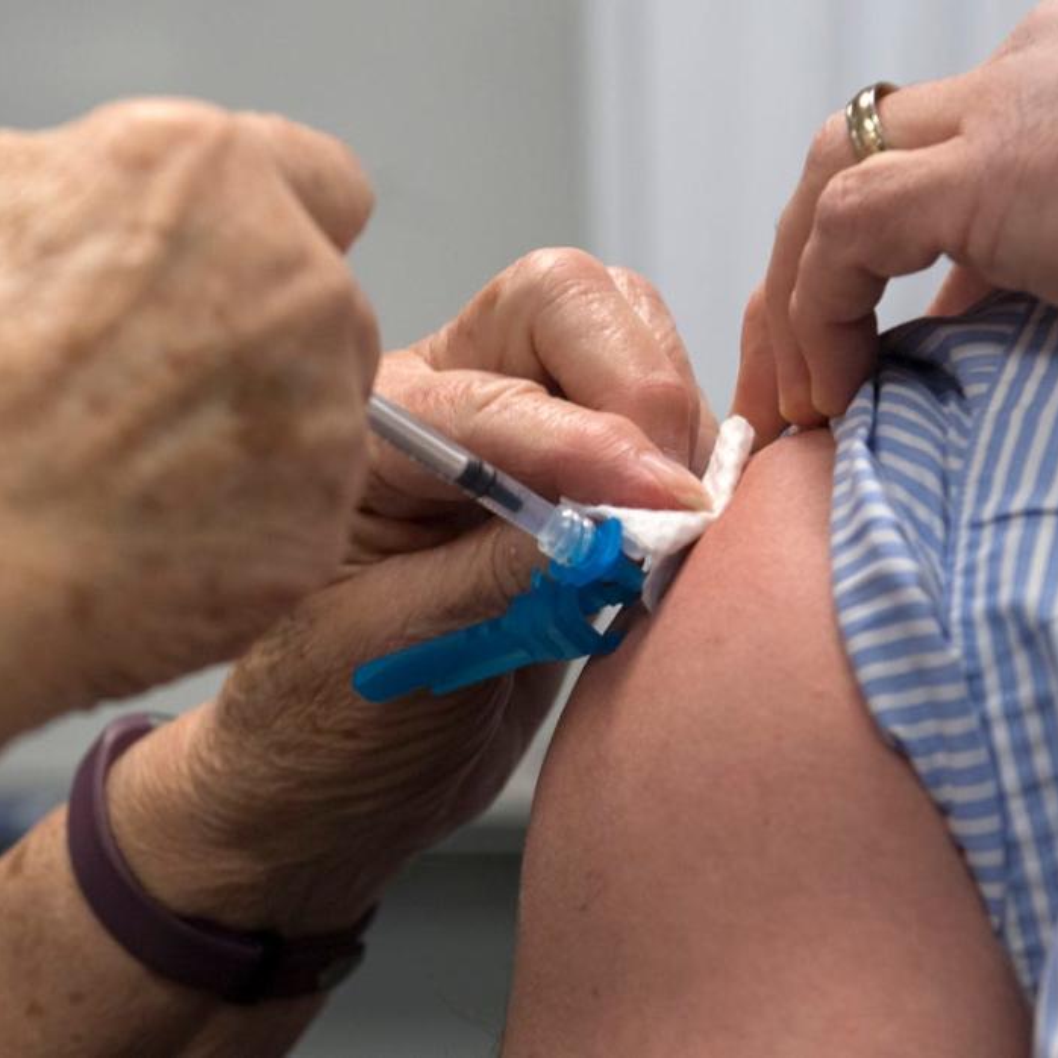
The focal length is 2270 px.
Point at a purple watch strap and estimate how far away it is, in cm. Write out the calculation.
Location: (176, 932)
Edges: (70, 808), (309, 993)
Span in pixels = √((309 - 70)² + (993 - 808)²) = 302 px
Actual span ≈ 5.8 cm
Depth = focal length × actual span / span in pixels = 2270 × 5.8 / 302 = 43.6 cm
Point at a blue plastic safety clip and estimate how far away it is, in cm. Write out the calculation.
Location: (516, 628)
Edges: (367, 698), (640, 570)
Span in pixels = √((640 - 367)² + (698 - 570)²) = 302 px
Actual span ≈ 4.7 cm
Depth = focal length × actual span / span in pixels = 2270 × 4.7 / 302 = 35.3 cm
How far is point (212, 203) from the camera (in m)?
0.295
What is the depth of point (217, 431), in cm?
29.7
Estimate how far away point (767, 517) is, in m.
0.347
